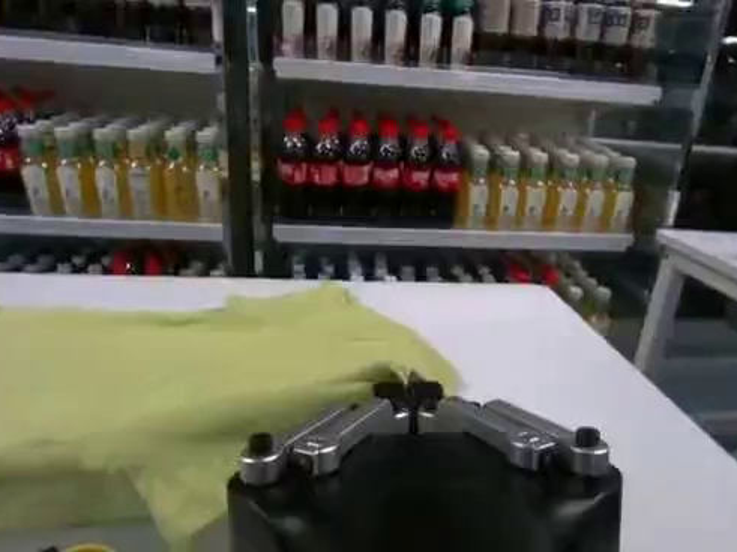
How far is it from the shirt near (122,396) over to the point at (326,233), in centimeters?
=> 78.7 centimeters or so.
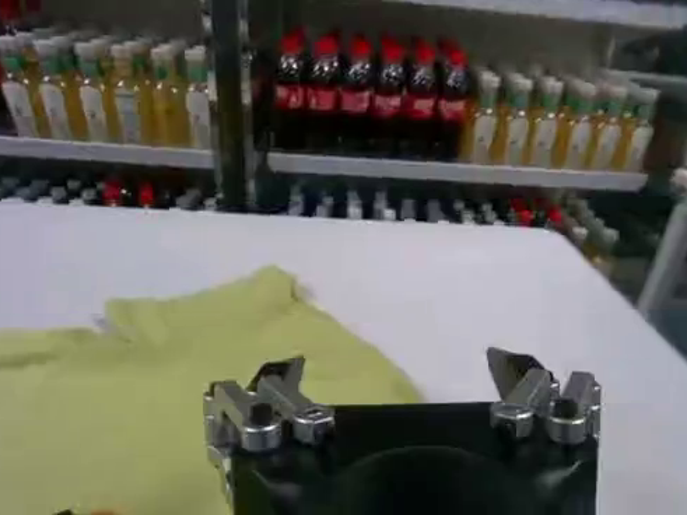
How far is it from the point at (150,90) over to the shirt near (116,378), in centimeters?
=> 87.8 centimeters or so.
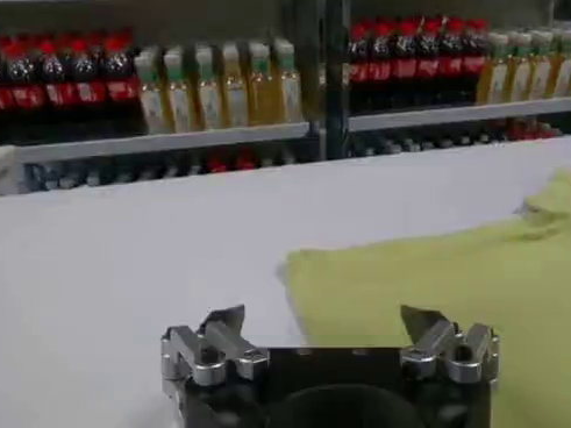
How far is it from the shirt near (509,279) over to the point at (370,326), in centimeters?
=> 13.5 centimeters or so.
